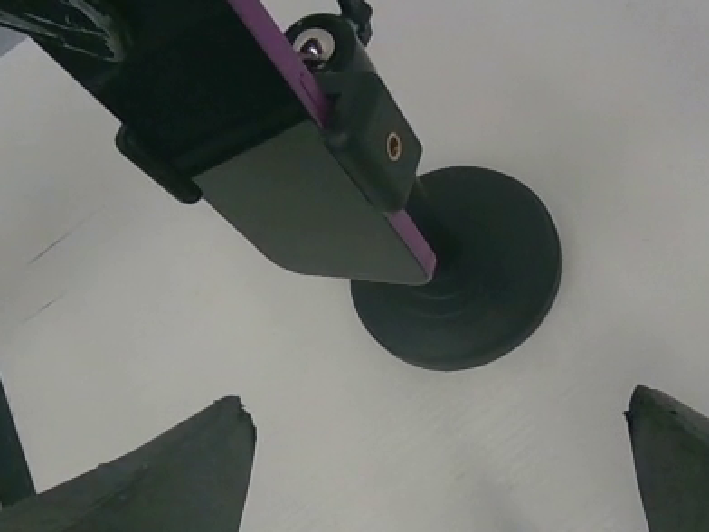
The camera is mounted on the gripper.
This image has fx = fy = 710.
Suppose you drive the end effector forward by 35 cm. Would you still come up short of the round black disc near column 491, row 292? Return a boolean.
False

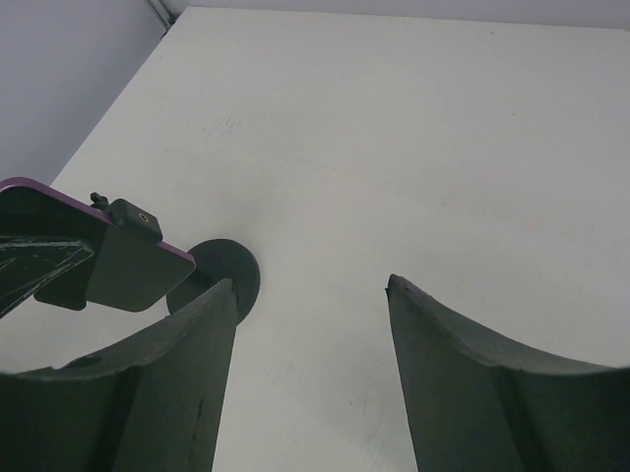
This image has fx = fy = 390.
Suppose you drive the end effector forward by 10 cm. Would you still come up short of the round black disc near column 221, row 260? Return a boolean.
True

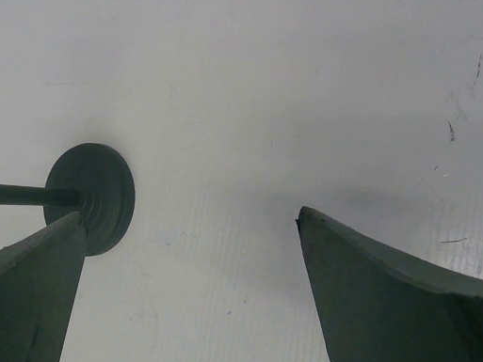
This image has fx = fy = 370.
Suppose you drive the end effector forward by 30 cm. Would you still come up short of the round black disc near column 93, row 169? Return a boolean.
False

